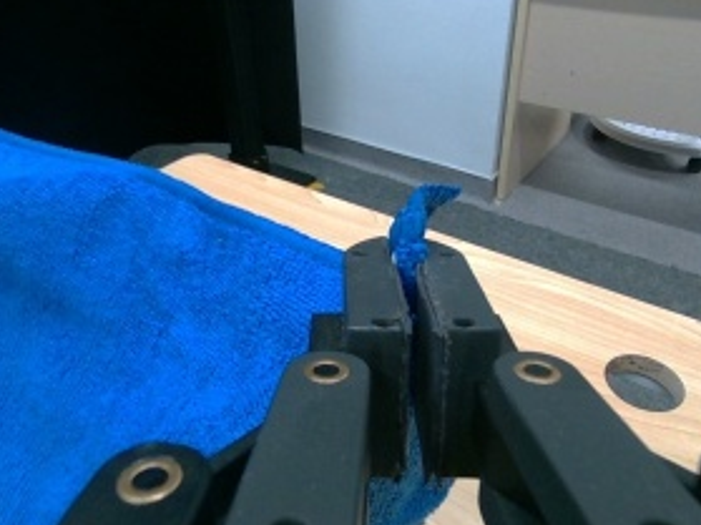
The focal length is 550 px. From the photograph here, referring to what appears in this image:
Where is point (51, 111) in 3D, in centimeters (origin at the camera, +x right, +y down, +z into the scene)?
(-77.2, -39.0, 139.3)

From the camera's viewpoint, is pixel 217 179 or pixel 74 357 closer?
pixel 74 357

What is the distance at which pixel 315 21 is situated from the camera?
5.707 ft

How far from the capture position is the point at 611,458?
54 millimetres

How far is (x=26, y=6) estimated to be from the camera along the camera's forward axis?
4.121ft

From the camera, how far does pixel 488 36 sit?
4.646ft

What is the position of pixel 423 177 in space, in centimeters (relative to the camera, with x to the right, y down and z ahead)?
(23.8, -28.0, 178.0)

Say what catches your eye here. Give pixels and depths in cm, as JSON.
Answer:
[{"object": "small round grey insert", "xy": [644, 383], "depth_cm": 37.4}, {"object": "blue cloth", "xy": [71, 322], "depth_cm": 13.4}]

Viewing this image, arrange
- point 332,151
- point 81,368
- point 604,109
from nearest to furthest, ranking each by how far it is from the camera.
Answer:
point 81,368
point 604,109
point 332,151

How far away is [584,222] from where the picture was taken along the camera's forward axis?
1.535 m

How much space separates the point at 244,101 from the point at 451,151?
2.188 ft

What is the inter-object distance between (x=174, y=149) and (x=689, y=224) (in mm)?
1549

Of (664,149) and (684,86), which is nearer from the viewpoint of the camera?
(684,86)

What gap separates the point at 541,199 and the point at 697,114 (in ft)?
1.579

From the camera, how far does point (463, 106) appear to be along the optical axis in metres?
1.570

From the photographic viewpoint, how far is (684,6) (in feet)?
3.779

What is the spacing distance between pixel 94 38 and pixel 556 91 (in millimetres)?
1226

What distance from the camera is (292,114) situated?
1.859 metres
